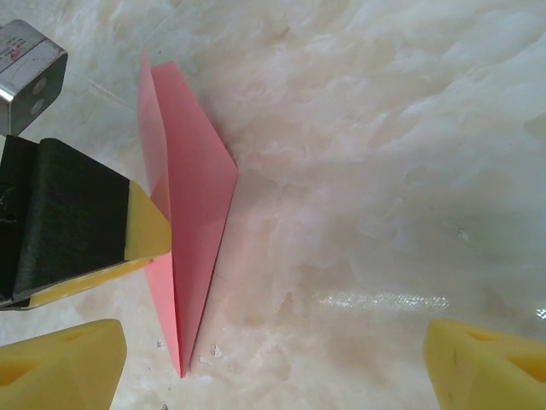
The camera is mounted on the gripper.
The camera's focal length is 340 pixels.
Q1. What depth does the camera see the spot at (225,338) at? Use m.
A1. 0.198 m

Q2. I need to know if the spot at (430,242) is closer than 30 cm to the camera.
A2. yes

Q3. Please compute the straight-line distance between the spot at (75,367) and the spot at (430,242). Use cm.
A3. 14.7 cm

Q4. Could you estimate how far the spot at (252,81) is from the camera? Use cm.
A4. 23.8 cm

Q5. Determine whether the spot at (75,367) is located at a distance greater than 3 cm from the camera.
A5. yes

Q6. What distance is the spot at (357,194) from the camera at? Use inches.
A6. 7.2 in

